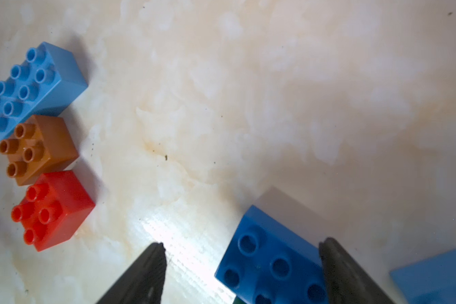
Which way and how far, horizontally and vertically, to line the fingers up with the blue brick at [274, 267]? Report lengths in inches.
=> Roughly 0.5 in to the right and 0.4 in down.
